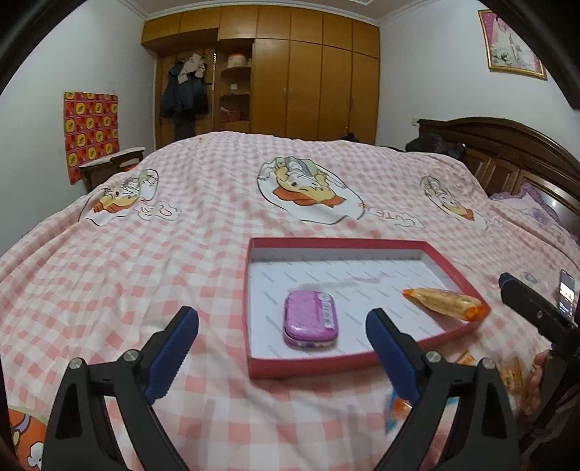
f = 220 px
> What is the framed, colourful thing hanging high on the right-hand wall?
It is a framed picture.
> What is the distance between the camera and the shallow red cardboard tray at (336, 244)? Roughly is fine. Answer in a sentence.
Looking through the camera, the shallow red cardboard tray at (336, 244) is about 299 mm away.
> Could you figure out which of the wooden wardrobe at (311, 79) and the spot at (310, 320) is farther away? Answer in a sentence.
Comparing the spot at (310, 320) and the wooden wardrobe at (311, 79), the more distant object is the wooden wardrobe.
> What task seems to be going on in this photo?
Small items on a bed seem to be getting sorted into or out of a shallow box using grippers.
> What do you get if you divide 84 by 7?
12
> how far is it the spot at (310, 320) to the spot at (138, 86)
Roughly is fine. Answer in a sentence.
The Euclidean distance from the spot at (310, 320) to the spot at (138, 86) measures 3190 mm.
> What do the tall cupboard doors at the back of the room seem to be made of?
They seem to be made of wood.
